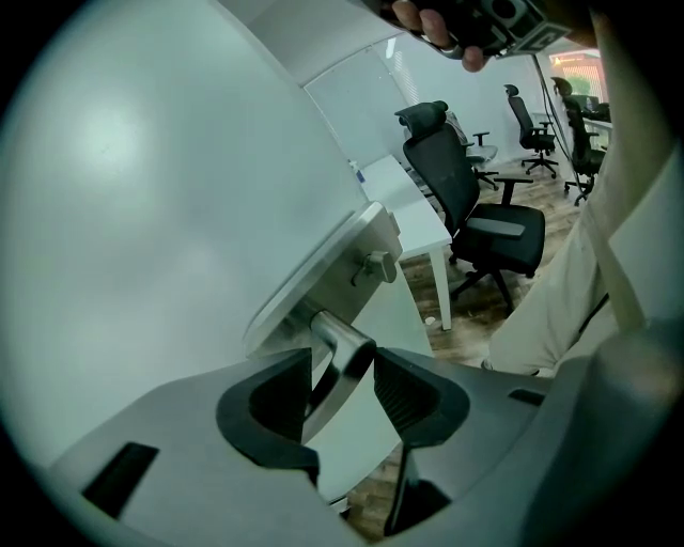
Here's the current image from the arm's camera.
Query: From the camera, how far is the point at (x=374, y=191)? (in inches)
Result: ~43.3 in
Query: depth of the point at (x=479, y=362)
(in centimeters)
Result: ~67.7 cm
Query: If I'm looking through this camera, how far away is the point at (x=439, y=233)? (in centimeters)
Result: ~48.5 cm
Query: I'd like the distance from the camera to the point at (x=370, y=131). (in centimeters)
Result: ~184.1 cm
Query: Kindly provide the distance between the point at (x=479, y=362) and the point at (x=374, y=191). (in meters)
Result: ~1.296 m
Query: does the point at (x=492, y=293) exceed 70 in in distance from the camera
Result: no
